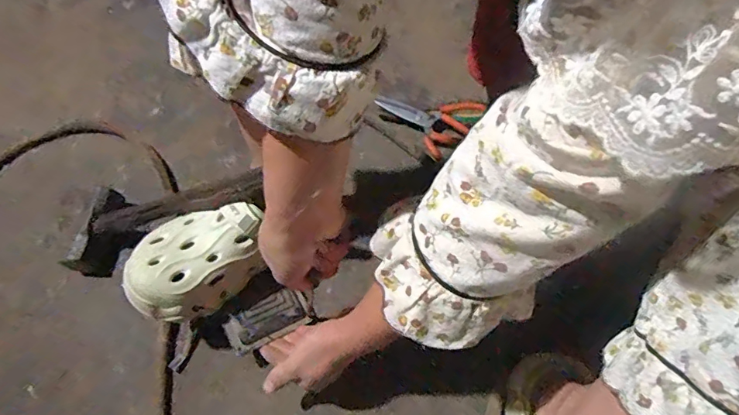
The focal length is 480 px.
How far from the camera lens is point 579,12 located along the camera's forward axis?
0.213 metres

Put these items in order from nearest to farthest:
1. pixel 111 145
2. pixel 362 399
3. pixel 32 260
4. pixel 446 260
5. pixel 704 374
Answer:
pixel 704 374
pixel 446 260
pixel 362 399
pixel 32 260
pixel 111 145

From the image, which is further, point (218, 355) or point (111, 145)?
point (111, 145)

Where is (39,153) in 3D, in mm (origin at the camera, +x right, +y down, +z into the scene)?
(-482, -79, 703)

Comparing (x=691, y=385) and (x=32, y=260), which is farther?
(x=32, y=260)

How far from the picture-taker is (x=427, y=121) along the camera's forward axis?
0.675 meters

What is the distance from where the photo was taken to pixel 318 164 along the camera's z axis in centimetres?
32.9

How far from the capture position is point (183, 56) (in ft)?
1.275

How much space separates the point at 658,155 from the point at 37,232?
0.709m

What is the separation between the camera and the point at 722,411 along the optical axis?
0.244 meters

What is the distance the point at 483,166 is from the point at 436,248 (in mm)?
72

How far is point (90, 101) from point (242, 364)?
48.6cm

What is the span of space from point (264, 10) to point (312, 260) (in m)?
0.192

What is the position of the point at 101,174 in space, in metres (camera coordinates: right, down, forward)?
(-0.375, -0.046, 0.675)

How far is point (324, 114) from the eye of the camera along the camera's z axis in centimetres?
28.9

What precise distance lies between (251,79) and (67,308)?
18.45 inches

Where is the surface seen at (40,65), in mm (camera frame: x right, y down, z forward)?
(-534, -231, 782)

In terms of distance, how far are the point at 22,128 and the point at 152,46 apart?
0.229 m

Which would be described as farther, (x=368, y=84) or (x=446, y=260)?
(x=446, y=260)

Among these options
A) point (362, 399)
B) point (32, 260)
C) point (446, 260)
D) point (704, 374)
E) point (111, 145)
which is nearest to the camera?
point (704, 374)

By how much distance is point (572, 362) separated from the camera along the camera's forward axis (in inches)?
18.78

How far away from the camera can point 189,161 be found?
0.685 meters

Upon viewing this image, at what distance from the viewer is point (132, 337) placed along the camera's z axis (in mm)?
573
